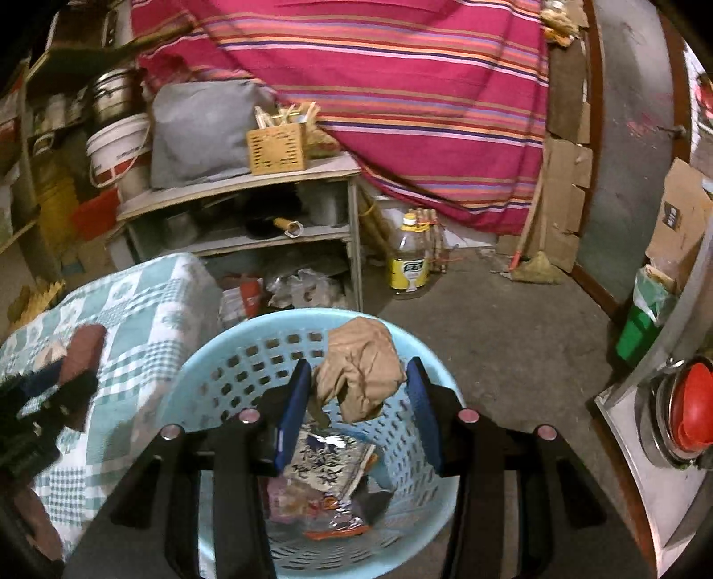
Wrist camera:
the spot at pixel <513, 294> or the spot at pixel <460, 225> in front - The spot at pixel <513, 294>
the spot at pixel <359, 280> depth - 33.7 inches
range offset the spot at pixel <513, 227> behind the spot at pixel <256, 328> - 38.7 inches
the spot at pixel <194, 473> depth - 2.4 inches
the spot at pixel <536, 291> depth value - 43.5 inches
